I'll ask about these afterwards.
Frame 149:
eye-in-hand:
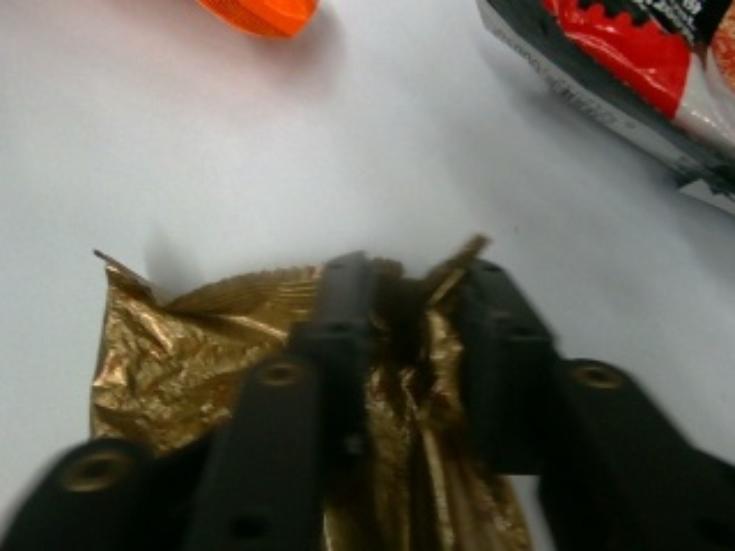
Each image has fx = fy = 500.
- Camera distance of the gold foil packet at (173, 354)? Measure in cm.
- 9.0 centimeters
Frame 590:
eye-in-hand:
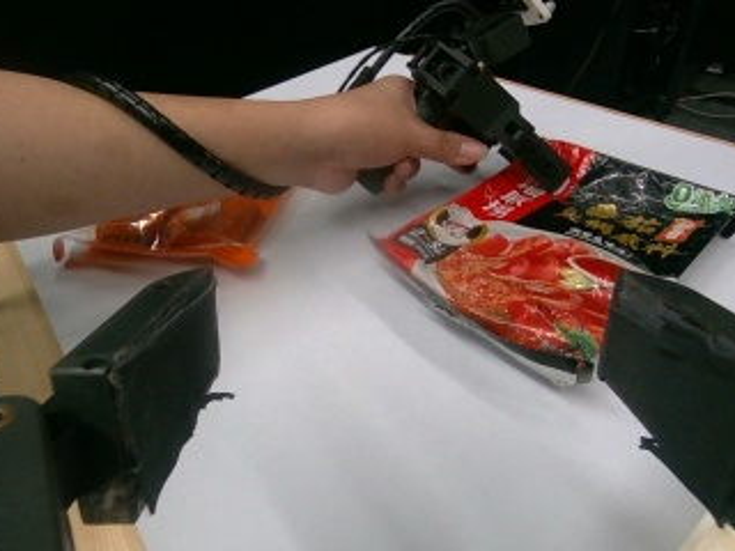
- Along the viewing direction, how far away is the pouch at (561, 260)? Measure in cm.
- 28.9 centimeters
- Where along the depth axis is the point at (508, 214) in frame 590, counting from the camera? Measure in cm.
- 34.0 centimeters
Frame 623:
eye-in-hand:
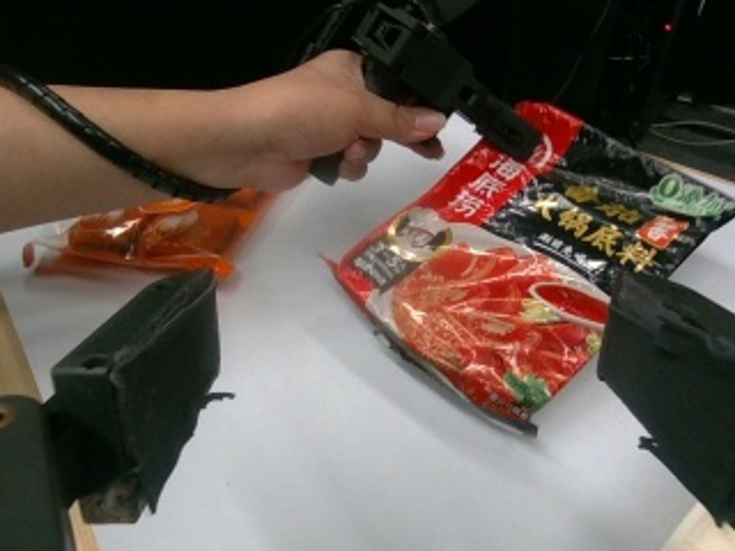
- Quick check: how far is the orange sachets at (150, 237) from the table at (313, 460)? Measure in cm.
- 21.6 centimeters
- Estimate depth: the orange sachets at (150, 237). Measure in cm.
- 36.7 centimeters
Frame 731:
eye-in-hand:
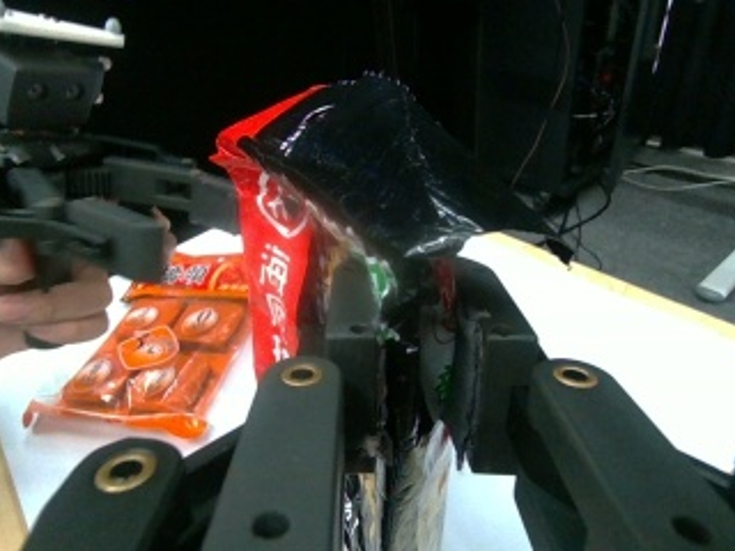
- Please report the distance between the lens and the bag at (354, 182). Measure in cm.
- 9.5 centimeters
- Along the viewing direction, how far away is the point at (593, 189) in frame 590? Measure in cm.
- 35.3 centimeters
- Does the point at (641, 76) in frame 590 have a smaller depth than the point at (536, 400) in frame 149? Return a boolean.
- False
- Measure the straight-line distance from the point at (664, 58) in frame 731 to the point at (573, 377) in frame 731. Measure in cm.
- 224.4 centimeters
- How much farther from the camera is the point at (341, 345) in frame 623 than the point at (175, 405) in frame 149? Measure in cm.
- 21.4 centimeters
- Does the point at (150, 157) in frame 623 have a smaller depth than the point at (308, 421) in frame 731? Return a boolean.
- False
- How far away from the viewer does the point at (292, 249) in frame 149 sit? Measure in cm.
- 11.8 centimeters
